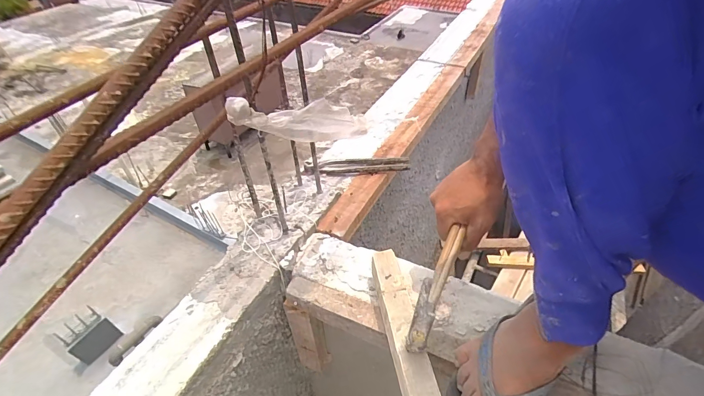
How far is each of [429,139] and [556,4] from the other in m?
1.031

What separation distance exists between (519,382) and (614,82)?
13.49 inches

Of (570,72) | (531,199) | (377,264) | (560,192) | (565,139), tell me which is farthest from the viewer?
(377,264)

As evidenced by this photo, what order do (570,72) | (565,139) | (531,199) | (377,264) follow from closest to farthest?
1. (570,72)
2. (565,139)
3. (531,199)
4. (377,264)

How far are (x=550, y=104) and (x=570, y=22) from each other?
48mm

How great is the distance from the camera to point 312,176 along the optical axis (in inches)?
29.45

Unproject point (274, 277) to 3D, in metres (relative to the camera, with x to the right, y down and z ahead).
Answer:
(-0.124, 0.127, 0.580)

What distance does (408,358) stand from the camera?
0.429 meters

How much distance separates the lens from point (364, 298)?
1.821ft

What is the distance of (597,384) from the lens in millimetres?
449

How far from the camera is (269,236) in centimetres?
63.1

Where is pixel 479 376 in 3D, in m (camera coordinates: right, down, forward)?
(0.151, 0.212, 0.433)

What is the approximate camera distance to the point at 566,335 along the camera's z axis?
1.318 ft

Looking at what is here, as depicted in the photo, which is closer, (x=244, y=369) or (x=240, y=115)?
(x=240, y=115)

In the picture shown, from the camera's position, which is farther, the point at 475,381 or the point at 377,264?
the point at 377,264

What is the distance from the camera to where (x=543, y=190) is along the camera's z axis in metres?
0.287

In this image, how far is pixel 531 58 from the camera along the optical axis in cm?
21.8

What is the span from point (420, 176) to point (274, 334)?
0.780m

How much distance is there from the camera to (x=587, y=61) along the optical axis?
0.654ft

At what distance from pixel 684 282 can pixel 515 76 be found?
0.339 meters

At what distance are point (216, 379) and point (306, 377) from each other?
38.2 centimetres

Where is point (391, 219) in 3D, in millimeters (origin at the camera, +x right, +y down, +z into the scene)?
(118, 63, 1079)
